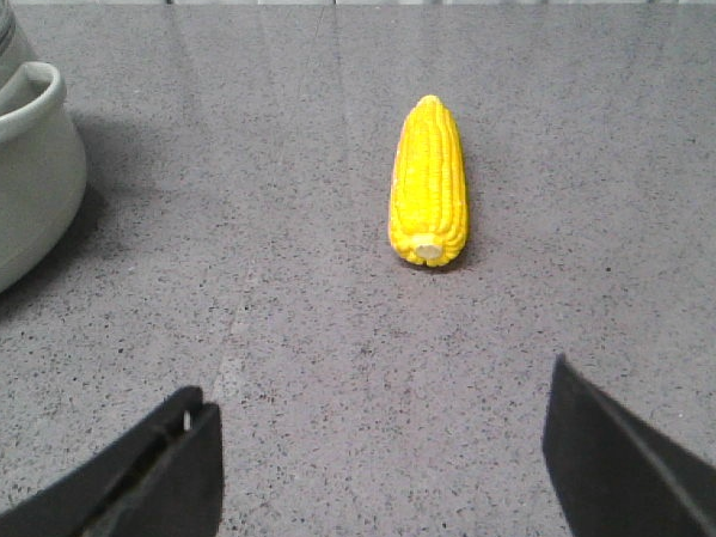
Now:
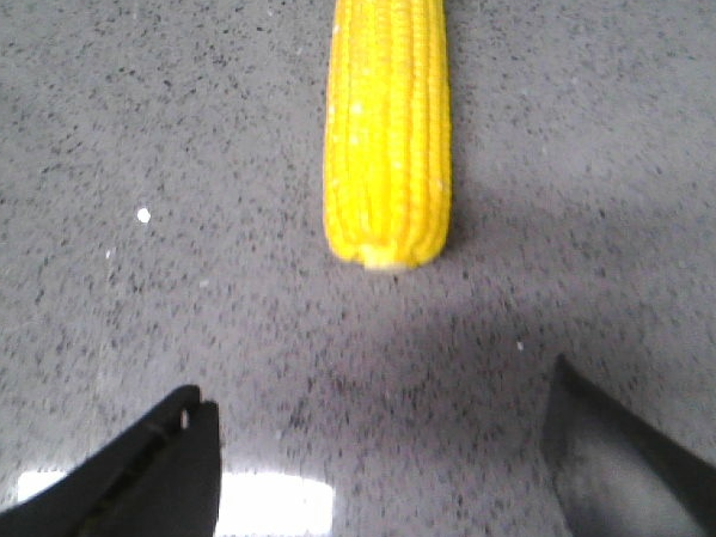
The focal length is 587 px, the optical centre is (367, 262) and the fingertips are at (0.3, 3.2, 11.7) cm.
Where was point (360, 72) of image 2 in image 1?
[412, 157]
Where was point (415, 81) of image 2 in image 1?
[443, 161]
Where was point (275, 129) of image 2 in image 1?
[358, 210]
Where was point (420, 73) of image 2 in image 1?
[446, 159]
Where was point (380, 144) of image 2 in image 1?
[424, 182]
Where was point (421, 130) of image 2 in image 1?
[447, 180]
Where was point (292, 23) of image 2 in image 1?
[370, 166]
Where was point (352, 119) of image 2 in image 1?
[407, 175]
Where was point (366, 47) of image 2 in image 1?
[415, 148]
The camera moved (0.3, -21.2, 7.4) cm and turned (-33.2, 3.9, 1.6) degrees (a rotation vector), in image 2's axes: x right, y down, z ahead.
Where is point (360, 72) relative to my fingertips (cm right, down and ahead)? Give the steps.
In image 1: (412, 157)
Lens distortion: small
Corrected for the turn = (412, 157) rotated by (33.2, -3.9, -1.6) degrees = (369, -292)
Disparity in y = -292 - 72 = -364 px
Pixels from centre = -292 - 262 = -554 px
Depth = (focal length × move down - pixels from centre × move ahead) / disparity = (587 × (-21.2) - (-554) × 7.4) / (-364) = (-12444.4 - (-4099.6)) / (-364) = -8344.8 / (-364) = 22.9 cm
Right of the camera = (x - centre x) × depth / focal length = (360 - 367) × 22.9 / 587 = -0.3 cm
Down from the camera = (y - centre y) × depth / focal length = (72 - 262) × 22.9 / 587 = -7.4 cm
From the fingertips = (right, down, depth) - fingertips = (-0.3, -7.4, 22.9) - (0.3, 3.2, 11.7) = (-0.6, -10.6, 11.2) cm
Would the fingertips close on that exact spot? no
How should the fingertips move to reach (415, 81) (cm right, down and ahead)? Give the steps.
In image 1: (443, 161)
Lens distortion: small
Corrected for the turn = (443, 161) rotated by (33.2, -3.9, -1.6) degrees = (411, -284)
Disparity in y = -284 - 81 = -365 px
Pixels from centre = -284 - 262 = -546 px
Depth = (focal length × move down - pixels from centre × move ahead) / disparity = (587 × (-21.2) - (-546) × 7.4) / (-365) = (-12444.4 - (-4040.4)) / (-365) = -8404 / (-365) = 23.0 cm
Right of the camera = (x - centre x) × depth / focal length = (415 - 367) × 23.0 / 587 = 1.9 cm
Down from the camera = (y - centre y) × depth / focal length = (81 - 262) × 23.0 / 587 = -7.1 cm
From the fingertips = (right, down, depth) - fingertips = (1.9, -7.1, 23.0) - (0.3, 3.2, 11.7) = (1.6, -10.3, 11.3) cm
Would the fingertips close on that exact spot? no
